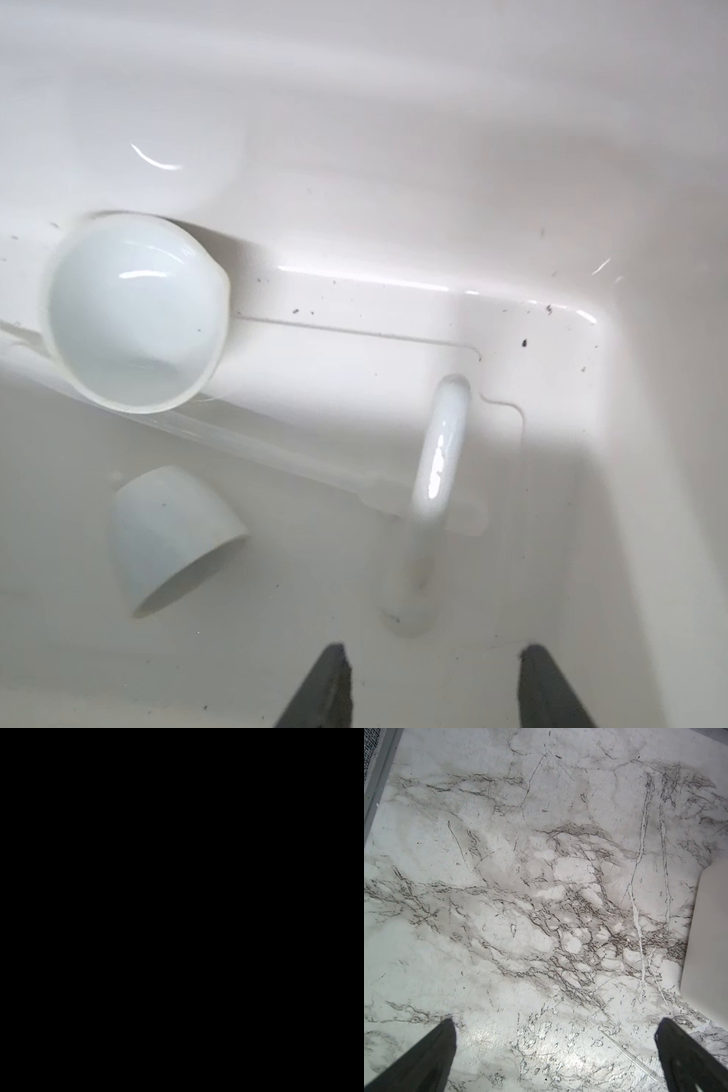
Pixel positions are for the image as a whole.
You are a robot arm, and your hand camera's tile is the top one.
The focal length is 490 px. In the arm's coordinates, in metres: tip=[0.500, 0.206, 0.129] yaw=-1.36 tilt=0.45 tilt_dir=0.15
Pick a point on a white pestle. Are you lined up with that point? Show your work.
White pestle: at (436, 474)
Where the gripper would land: (424, 516)
Error right in the picture ≈ 0.005 m
Error up in the picture ≈ 0.016 m
Picture right, in the arm's axes = (cos(yaw), sin(yaw)) = (cos(-1.36), sin(-1.36)) = (0.209, -0.978)
Picture up, in the arm's axes = (-sin(yaw), cos(yaw)) = (0.978, 0.209)
Move = error right * picture right + error up * picture up = 0.005 * (0.209, -0.978) + 0.016 * (0.978, 0.209) = (0.017, -0.002) m
Goal = tip + move = (0.500, 0.206) + (0.017, -0.002) = (0.517, 0.204) m
Length of the move = sqrt(0.017^2 + (-0.002)^2) = 0.017 m
Lined up (within 0.02 m)? 0.017 < 0.02, so yes
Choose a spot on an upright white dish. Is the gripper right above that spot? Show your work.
Upright white dish: at (135, 323)
Where the gripper would land: (424, 516)
Error right in the picture ≈ -0.117 m
Error up in the picture ≈ 0.076 m
Picture right, in the arm's axes = (cos(yaw), sin(yaw)) = (cos(-1.36), sin(-1.36)) = (0.209, -0.978)
Picture up, in the arm's axes = (-sin(yaw), cos(yaw)) = (0.978, 0.209)
Move = error right * picture right + error up * picture up = -0.117 * (0.209, -0.978) + 0.076 * (0.978, 0.209) = (0.050, 0.130) m
Goal = tip + move = (0.500, 0.206) + (0.050, 0.130) = (0.550, 0.336) m
Length of the move = sqrt(0.050^2 + 0.130^2) = 0.139 m
Lined up (within 0.02 m)? 0.139 >= 0.02, so no
